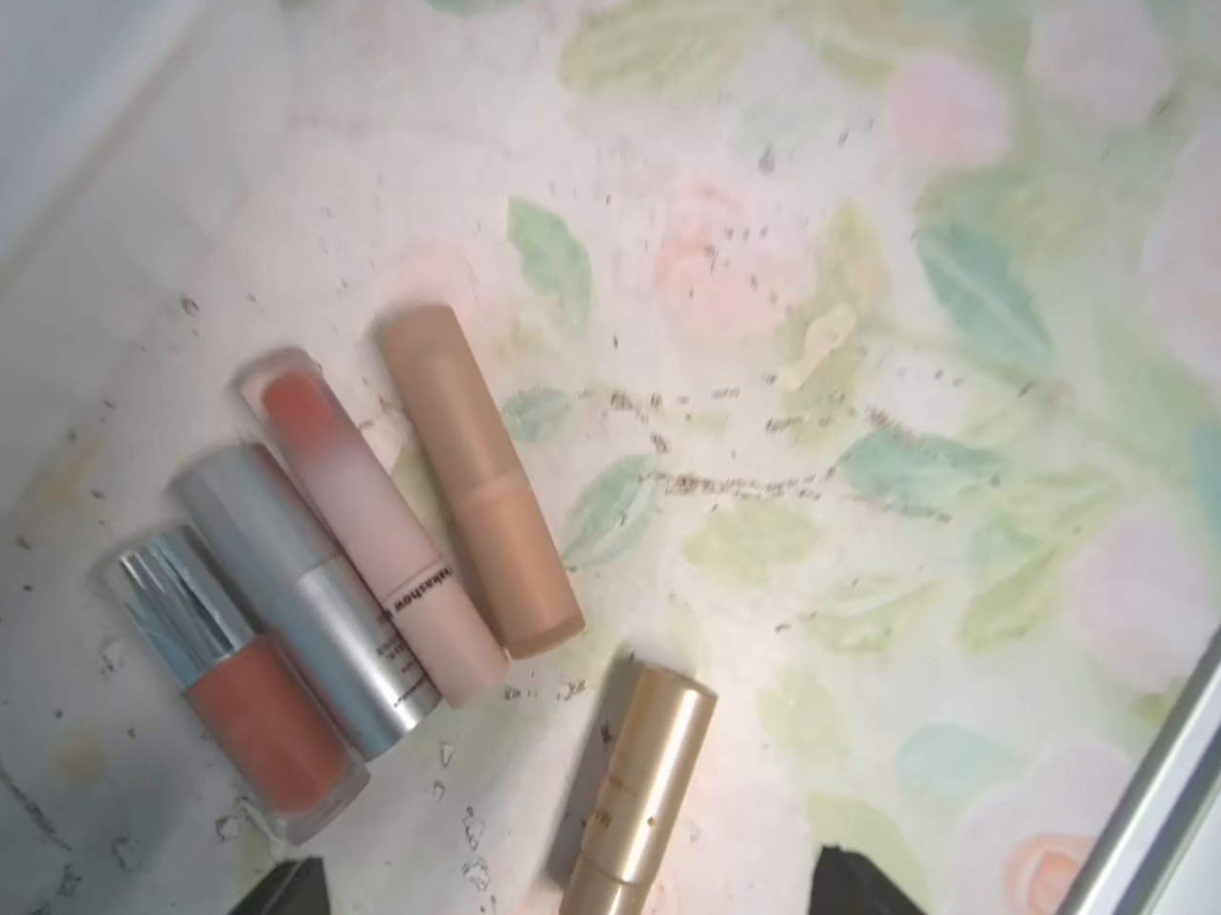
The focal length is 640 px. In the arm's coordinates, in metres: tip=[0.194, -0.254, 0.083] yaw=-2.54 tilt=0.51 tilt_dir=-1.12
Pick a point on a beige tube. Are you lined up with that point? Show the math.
Beige tube: pixel (534, 611)
Where the gripper would land: (545, 716)
Error right in the image ~ -0.004 m
Error up in the image ~ 0.028 m
Image right, in the arm's axes = (cos(yaw), sin(yaw)) = (cos(-2.54), sin(-2.54)) = (-0.824, -0.566)
Image up, in the arm's axes = (-sin(yaw), cos(yaw)) = (0.566, -0.824)
Move = error right * image right + error up * image up = -0.004 * (-0.824, -0.566) + 0.028 * (0.566, -0.824) = (0.019, -0.021) m
Target = tip + move = (0.194, -0.254) + (0.019, -0.021) = (0.213, -0.275) m
Distance to move = sqrt(0.019**2 + (-0.021)**2) = 0.028 m
Lined up (within 0.02 m)? 0.028 >= 0.02, so no
